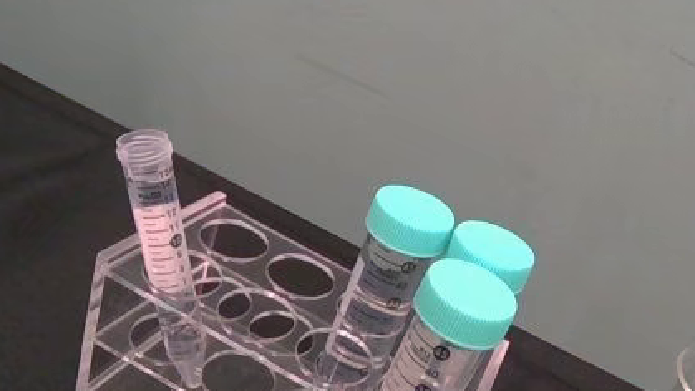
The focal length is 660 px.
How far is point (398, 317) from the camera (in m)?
0.260
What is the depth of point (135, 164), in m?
0.222
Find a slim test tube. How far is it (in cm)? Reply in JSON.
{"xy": [163, 251], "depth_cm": 24.2}
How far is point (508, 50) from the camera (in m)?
0.707
